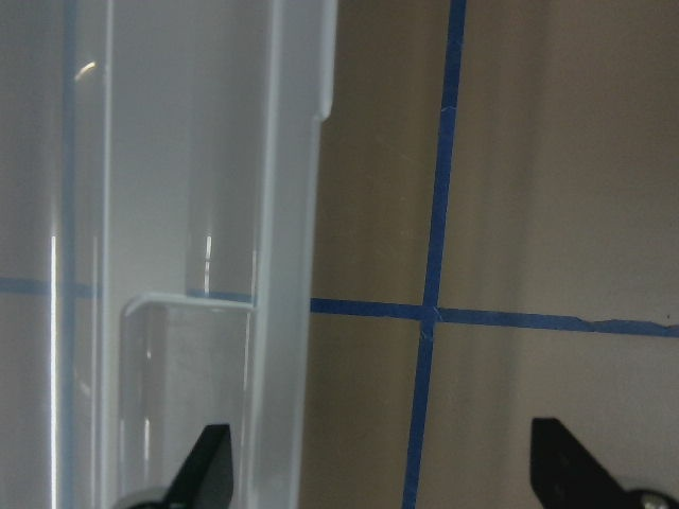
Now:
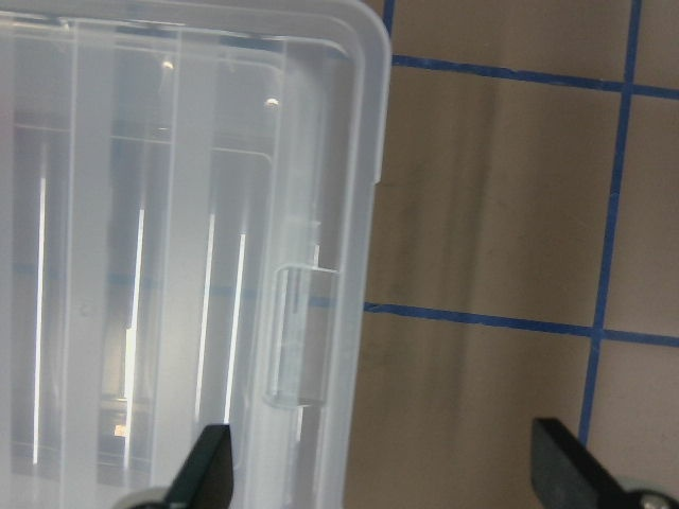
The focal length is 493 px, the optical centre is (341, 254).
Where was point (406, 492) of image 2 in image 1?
out of view
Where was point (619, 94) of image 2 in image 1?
out of view
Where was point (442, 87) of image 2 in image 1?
out of view
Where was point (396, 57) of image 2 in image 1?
out of view
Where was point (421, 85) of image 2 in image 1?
out of view
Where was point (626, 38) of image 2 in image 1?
out of view
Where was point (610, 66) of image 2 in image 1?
out of view
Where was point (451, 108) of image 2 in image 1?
out of view
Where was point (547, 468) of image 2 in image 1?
on the gripper
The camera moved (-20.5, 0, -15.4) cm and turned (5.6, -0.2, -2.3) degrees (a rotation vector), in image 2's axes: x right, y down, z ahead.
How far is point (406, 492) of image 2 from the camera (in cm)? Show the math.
Same point in image 1: out of view, so can't triangulate
Depth ~ 49.3 cm
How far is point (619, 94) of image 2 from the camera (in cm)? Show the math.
Same point in image 1: out of view, so can't triangulate
Depth ~ 48.0 cm
